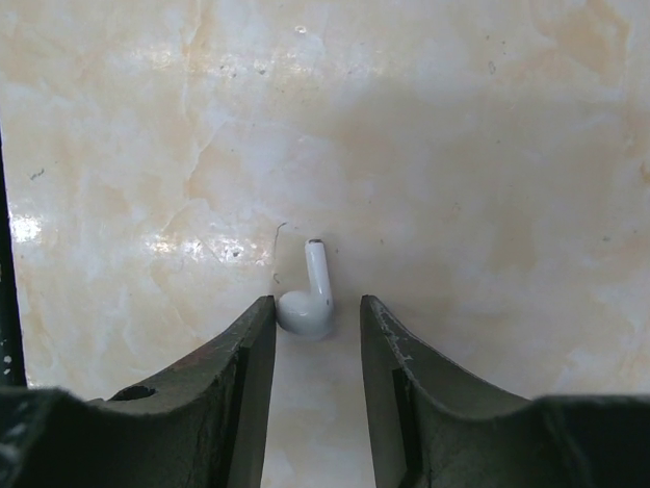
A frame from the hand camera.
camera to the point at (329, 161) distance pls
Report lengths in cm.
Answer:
14.0 centimetres or so.
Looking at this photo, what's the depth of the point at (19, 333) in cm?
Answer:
It's about 16.5 centimetres away.
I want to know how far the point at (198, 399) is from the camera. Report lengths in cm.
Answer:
I'd estimate 7.0 centimetres.
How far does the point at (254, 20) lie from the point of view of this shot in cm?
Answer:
It's roughly 13.1 centimetres from the lens.
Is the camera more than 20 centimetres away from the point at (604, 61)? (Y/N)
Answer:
N.
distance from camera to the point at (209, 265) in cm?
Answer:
15.2 centimetres or so.
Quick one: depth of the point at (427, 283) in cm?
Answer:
Close to 14.8 centimetres.
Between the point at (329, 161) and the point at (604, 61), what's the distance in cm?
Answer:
Roughly 8.4 centimetres.
